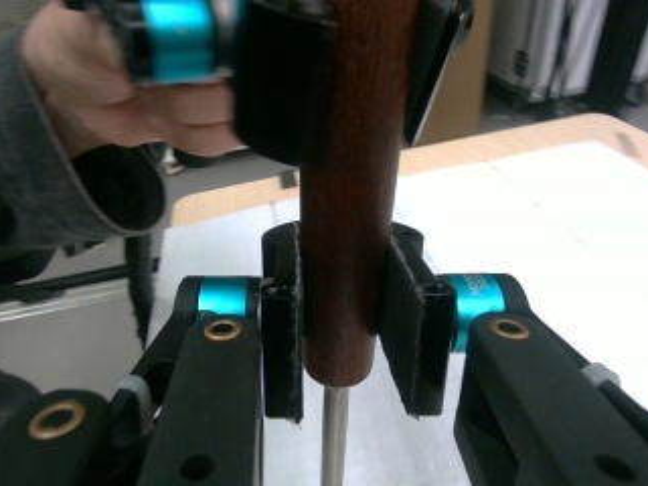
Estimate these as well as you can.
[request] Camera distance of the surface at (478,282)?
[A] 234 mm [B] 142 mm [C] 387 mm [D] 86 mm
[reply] [D] 86 mm
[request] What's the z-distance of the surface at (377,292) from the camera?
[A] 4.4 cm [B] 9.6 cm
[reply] [B] 9.6 cm
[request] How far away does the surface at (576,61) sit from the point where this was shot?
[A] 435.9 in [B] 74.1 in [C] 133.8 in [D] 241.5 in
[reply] [B] 74.1 in
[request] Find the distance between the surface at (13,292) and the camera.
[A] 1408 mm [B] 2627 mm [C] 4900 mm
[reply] [A] 1408 mm
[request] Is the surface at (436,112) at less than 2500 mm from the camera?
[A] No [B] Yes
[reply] [B] Yes
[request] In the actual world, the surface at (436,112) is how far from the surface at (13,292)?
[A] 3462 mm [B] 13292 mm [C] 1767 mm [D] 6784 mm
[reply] [C] 1767 mm
